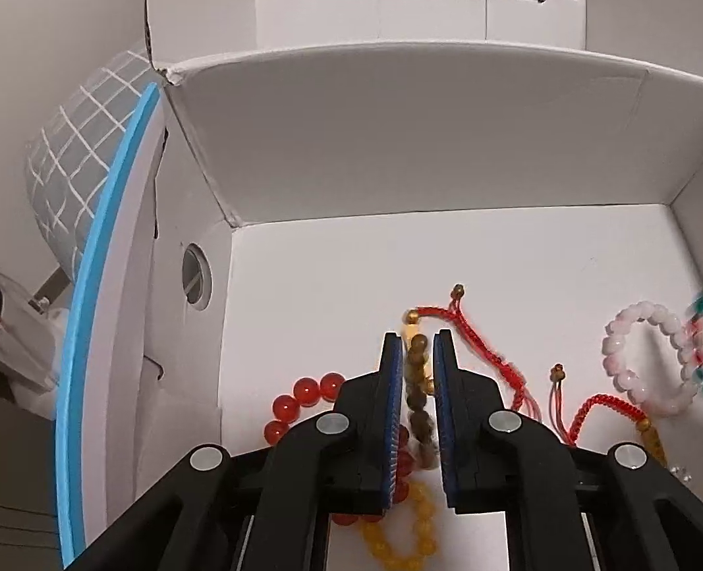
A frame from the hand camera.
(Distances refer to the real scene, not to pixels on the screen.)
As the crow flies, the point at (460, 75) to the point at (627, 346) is 0.18 m.
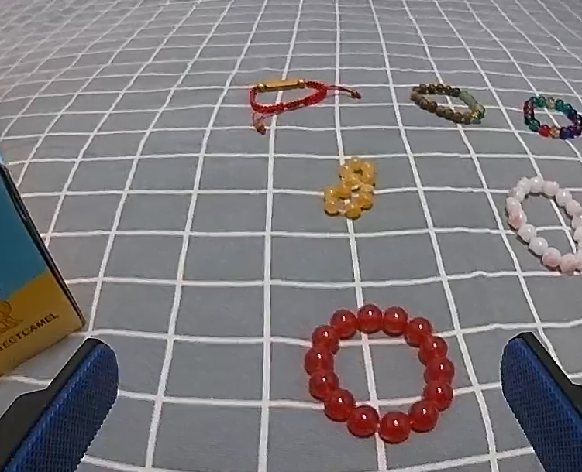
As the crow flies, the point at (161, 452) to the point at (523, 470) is 0.16 m.
